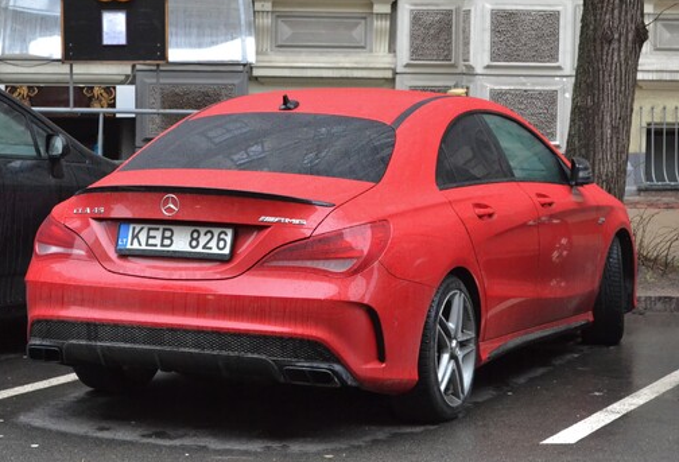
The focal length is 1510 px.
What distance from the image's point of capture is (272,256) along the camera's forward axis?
5.63 metres

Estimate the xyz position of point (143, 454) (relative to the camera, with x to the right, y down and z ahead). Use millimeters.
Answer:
(-722, 824, 5549)

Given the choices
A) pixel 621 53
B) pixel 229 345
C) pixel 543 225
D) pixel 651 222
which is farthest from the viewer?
pixel 651 222

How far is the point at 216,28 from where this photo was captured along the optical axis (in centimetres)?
1573

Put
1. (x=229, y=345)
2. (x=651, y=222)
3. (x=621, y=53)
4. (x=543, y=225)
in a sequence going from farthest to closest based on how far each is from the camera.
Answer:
1. (x=651, y=222)
2. (x=621, y=53)
3. (x=543, y=225)
4. (x=229, y=345)

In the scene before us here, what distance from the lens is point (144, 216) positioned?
19.1 ft

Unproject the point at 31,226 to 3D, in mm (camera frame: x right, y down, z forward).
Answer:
(-1557, -20, 7601)

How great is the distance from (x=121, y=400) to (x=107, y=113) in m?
9.08

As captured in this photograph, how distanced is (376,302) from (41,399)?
1820 millimetres

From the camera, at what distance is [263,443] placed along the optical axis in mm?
5768

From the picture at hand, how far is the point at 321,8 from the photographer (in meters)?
16.4

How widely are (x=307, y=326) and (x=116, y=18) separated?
29.6ft

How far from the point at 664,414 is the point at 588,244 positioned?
1.53m

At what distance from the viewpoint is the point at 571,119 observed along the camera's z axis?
444 inches

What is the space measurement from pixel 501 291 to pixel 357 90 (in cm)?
118

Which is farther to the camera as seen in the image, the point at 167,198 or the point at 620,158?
the point at 620,158

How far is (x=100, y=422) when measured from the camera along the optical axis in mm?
6142

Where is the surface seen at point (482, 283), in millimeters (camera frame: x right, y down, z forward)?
(615, 225, 6478)

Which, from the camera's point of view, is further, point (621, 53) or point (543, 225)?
point (621, 53)

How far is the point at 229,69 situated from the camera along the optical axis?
15.9m

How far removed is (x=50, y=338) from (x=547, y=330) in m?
2.59

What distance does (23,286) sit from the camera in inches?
300

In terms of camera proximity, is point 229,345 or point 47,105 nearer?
point 229,345
